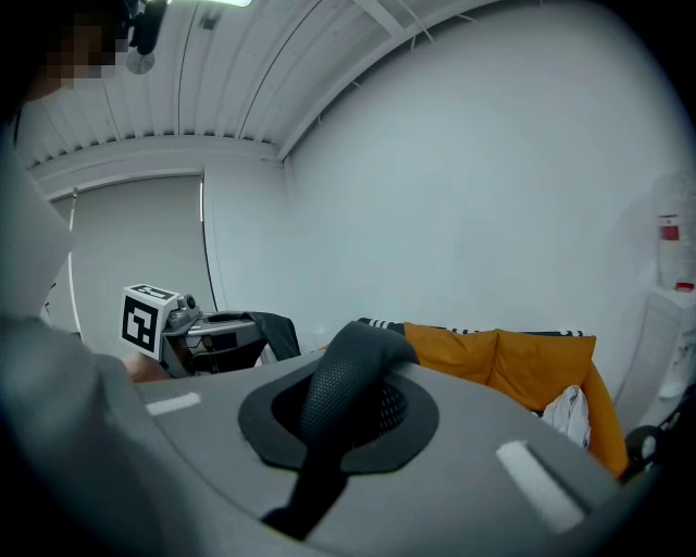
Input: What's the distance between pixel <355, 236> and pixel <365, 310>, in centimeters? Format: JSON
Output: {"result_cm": 66.6}
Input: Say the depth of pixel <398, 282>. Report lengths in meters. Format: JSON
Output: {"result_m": 1.182}
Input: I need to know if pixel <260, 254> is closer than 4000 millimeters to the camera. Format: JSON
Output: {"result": true}
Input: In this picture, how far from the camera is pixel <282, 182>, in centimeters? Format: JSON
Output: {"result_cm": 202.2}
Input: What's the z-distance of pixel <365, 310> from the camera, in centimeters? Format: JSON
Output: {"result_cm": 145.4}
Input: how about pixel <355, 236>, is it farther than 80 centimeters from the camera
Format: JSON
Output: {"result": true}
